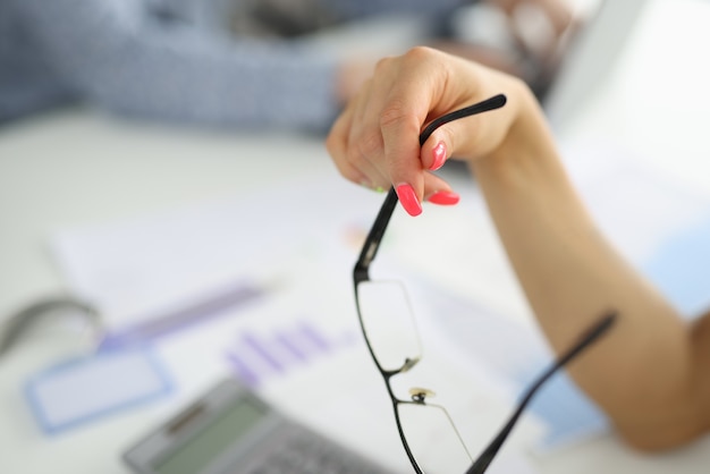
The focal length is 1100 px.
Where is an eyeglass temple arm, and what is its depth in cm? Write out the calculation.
Position in the image: (392, 194)
Edges: (354, 271), (499, 94)
Apparent span = sqrt((499 - 354)**2 + (271 - 94)**2) = 229 px
Real span ~ 12.2 cm
Depth = focal length * real span / apparent span = 1100 * 12.2 / 229 = 58.6 cm
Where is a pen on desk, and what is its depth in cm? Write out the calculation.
Position in the image: (184, 318)
Edges: (98, 347), (265, 288)
Apparent span = sqrt((265 - 98)**2 + (347 - 288)**2) = 177 px
Real span ~ 13.0 cm
Depth = focal length * real span / apparent span = 1100 * 13.0 / 177 = 80.8 cm
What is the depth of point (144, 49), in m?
1.038
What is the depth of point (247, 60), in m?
1.049
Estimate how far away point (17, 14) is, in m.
1.054
